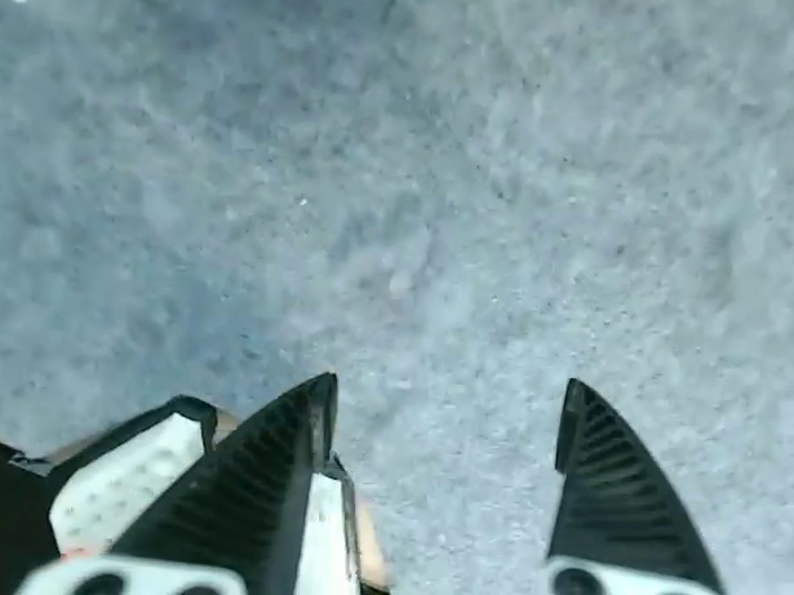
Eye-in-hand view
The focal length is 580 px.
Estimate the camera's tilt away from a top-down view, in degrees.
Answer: 21
